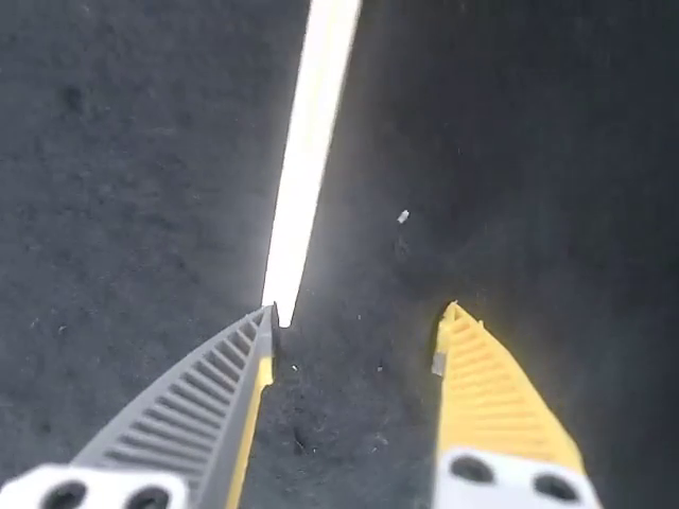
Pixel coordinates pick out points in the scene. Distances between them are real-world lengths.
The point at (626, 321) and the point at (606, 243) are 2.6 cm apart.
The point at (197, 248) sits 16.5 cm from the camera.
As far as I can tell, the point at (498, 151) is 14.2 cm from the camera.
